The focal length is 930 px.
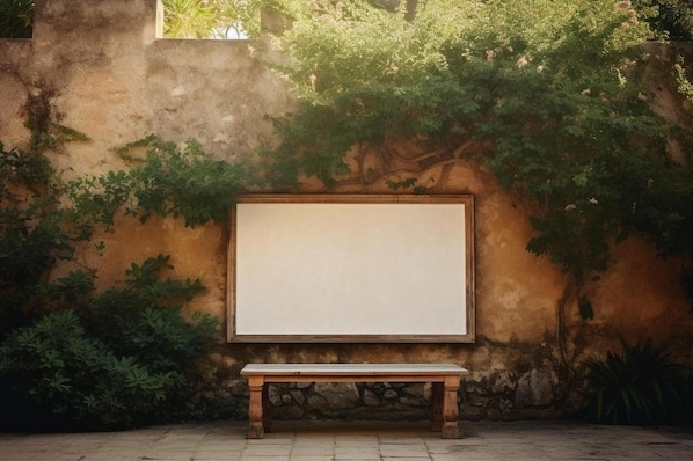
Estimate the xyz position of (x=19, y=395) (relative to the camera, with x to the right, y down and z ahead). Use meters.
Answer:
(-2.56, 1.29, 7.27)

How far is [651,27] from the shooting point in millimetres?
10196

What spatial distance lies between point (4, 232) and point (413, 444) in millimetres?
4089

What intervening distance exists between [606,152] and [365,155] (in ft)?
6.79

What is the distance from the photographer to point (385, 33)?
25.0 feet

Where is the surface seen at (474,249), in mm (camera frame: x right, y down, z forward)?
(1133, 169, 8208)

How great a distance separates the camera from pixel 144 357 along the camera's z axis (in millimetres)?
7609

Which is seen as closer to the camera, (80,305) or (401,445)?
(401,445)

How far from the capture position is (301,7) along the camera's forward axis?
790cm

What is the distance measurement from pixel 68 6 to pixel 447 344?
179 inches

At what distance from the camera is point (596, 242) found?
26.0 ft

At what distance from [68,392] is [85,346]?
0.38 metres

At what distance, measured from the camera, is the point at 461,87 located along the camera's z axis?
7565 mm

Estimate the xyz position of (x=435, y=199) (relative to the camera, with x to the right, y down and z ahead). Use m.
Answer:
(0.79, -0.27, 8.22)

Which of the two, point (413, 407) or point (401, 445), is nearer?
point (401, 445)

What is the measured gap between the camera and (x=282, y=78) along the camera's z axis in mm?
7951

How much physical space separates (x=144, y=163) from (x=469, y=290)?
3.10 meters

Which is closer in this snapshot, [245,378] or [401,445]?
[401,445]

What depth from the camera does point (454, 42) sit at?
771 centimetres

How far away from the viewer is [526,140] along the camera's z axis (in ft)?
25.1

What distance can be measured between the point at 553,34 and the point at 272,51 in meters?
2.44
